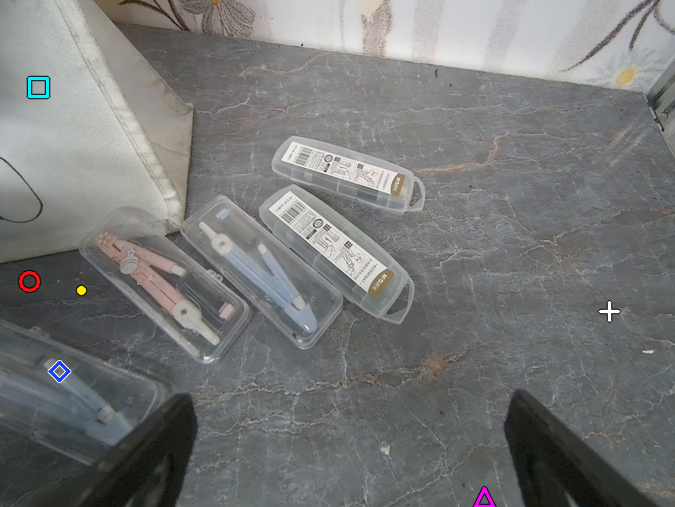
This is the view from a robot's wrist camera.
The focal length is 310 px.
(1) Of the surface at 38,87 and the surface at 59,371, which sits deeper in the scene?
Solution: The surface at 59,371
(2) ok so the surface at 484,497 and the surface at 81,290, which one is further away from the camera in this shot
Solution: The surface at 81,290
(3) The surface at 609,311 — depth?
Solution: Roughly 24 centimeters
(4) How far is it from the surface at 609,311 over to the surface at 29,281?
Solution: Roughly 45 centimeters
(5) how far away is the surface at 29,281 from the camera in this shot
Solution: Roughly 25 centimeters
